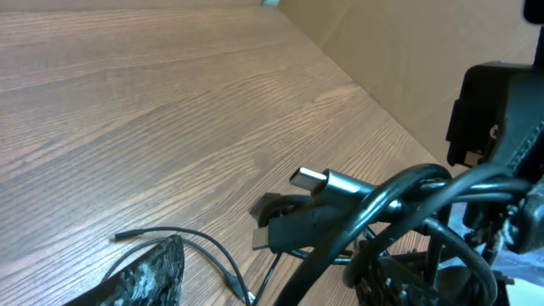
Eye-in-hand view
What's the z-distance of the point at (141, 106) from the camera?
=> 17.6 in.
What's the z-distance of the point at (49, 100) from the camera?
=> 15.1 in.
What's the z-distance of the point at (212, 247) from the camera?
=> 14.5 in.
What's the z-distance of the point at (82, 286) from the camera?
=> 11.2 in.
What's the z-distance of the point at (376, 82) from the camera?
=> 32.9 in.
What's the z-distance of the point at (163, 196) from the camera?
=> 14.9 in.
